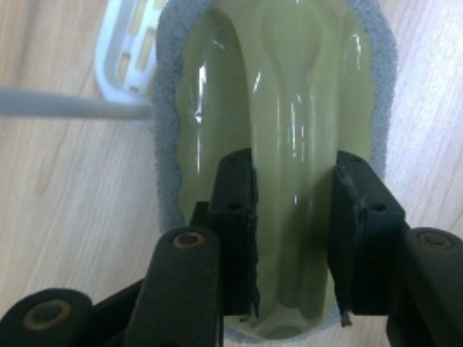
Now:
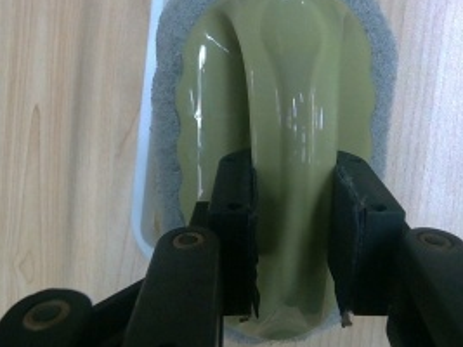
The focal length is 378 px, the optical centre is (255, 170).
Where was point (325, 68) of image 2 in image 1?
moved
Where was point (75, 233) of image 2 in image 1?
[27, 71]
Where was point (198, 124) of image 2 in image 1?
moved
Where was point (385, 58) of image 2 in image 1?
moved
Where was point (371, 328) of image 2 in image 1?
hidden
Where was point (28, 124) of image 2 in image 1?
out of view
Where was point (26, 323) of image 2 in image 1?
on the gripper
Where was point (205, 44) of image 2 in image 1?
moved
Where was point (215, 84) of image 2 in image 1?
moved
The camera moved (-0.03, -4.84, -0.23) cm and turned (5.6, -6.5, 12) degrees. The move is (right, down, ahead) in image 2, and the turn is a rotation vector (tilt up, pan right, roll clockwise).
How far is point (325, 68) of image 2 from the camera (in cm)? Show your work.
Match in image 1: it moved, so can't triangulate
Depth ≈ 8.7 cm
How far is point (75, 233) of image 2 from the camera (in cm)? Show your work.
Match in image 1: (27, 71)
Lens distortion: small
Corrected for the turn = (27, 71) rotated by (-5.6, 6.5, -12) degrees = (74, 155)
Parallax in y = 155 - 233 = -78 px
Pixels from centre = 155 - 170 = -15 px
Depth = (focal length · move down - pixels from centre · move ahead) / parallax = (378 · (-4.84) - (-15) · (-0.23)) / (-78) = (-1829.52 - 3.45) / (-78) = -1832.97 / (-78) = 23.5 cm
